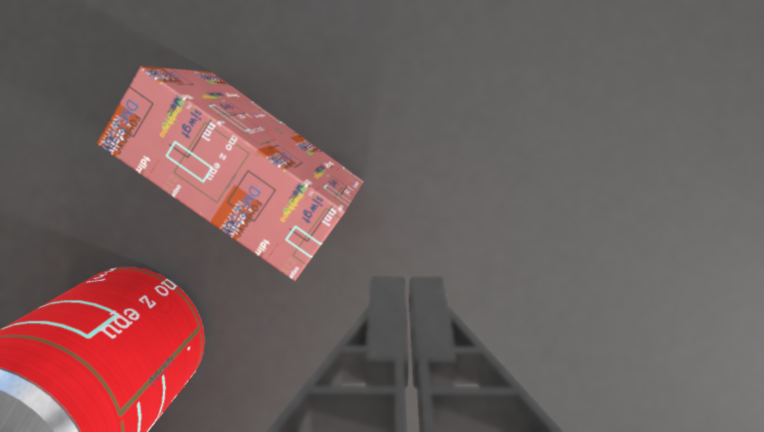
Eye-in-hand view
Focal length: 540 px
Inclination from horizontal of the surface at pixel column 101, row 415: 90°
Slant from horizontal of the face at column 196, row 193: 0°
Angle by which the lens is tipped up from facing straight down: 14°
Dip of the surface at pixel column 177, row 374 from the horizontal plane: 90°
